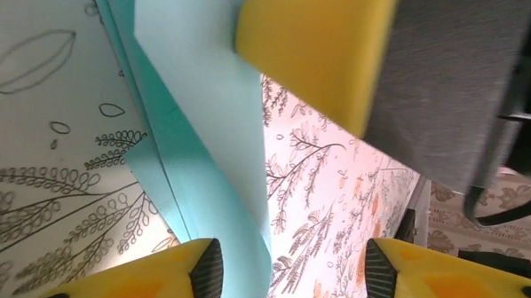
How far must you still advance to be level with the light-turquoise paper at pixel [202, 204] (cm)? Use a full sentence.
The axial distance from the jaws to the light-turquoise paper at pixel [202, 204] is 2.6 centimeters.

If I wanted my jaws lined up with the light-turquoise paper at pixel [202, 204], how far would I slide sideways (cm)? Use a full sentence.
For the fingers to line up with the light-turquoise paper at pixel [202, 204], the hand should shift 3.1 centimeters to the left.

